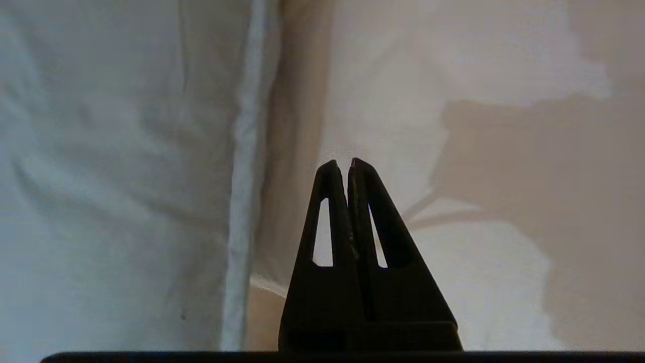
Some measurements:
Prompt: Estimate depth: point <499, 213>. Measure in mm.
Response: I'd estimate 213 mm.

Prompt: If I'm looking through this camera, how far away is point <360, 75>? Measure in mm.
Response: It's 264 mm away.

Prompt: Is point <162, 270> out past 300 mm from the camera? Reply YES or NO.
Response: NO

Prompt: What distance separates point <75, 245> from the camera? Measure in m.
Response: It's about 0.200 m away.

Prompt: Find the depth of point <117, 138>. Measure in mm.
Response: 197 mm from the camera.

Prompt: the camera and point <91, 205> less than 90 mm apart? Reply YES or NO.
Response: NO

